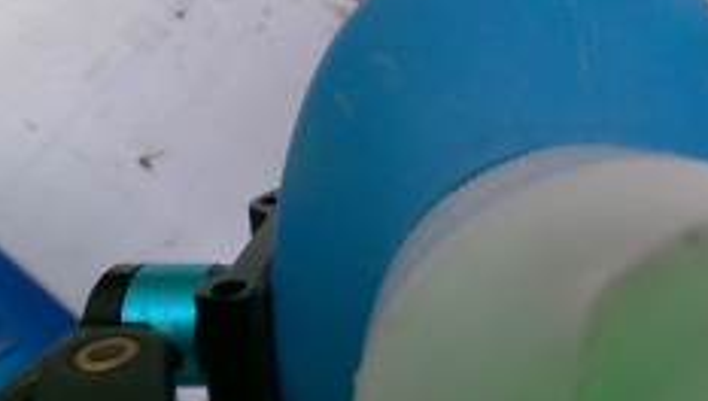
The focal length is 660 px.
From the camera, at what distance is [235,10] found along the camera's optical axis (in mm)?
336

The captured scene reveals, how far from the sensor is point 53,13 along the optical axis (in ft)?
1.12

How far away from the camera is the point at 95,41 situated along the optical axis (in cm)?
34.3

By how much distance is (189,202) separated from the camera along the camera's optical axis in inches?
13.90

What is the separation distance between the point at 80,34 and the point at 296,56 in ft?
0.34

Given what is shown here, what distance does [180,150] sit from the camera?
34.9 centimetres

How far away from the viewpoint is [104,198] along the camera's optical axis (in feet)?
1.17

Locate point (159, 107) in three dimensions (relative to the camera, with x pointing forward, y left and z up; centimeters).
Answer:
(34.7, 9.5, 4.6)

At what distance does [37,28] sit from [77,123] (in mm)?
48

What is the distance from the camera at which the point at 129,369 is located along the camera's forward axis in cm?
7.9

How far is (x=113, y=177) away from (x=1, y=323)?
0.08 metres

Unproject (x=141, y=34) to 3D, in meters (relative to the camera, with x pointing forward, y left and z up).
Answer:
(0.342, 0.102, 0.081)

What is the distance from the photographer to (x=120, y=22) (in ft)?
1.12

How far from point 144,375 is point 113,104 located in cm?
29.4

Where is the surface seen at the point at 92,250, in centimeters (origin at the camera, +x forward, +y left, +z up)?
(36.1, 13.3, -2.6)

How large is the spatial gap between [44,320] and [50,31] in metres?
0.14

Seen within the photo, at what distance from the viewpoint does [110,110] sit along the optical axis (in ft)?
1.14

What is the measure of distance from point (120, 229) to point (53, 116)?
0.06 metres
